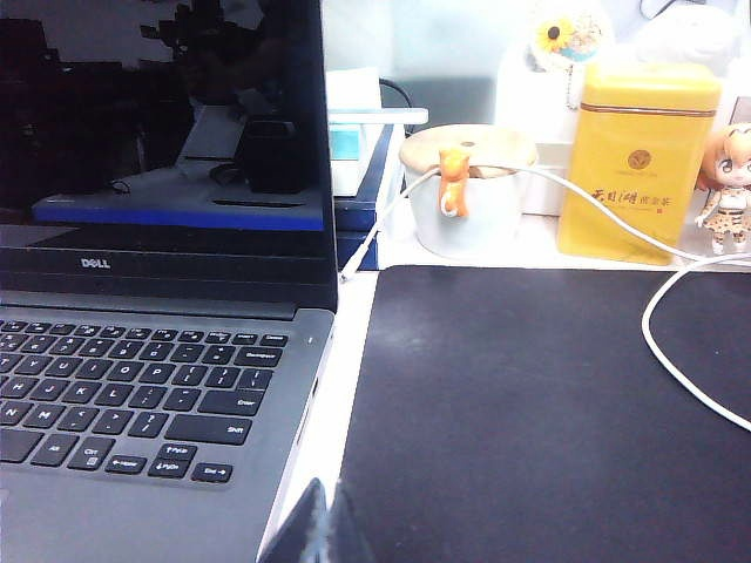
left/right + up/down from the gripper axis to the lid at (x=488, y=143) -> 8.3 centimetres to the right / 4.3 centimetres down
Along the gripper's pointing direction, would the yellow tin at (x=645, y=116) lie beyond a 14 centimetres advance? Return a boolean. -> True
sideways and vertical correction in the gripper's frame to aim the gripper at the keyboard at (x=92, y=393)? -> 14.8 centimetres to the left / 11.9 centimetres down
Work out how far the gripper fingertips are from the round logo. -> 35.3 centimetres
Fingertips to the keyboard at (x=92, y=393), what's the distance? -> 24.0 centimetres
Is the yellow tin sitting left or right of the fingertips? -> Right
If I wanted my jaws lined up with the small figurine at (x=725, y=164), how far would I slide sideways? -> 24.6 centimetres to the right
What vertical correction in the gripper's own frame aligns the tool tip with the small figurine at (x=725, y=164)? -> 4.7 centimetres down
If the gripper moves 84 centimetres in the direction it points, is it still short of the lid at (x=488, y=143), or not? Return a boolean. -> False
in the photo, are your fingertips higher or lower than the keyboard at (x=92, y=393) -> Lower
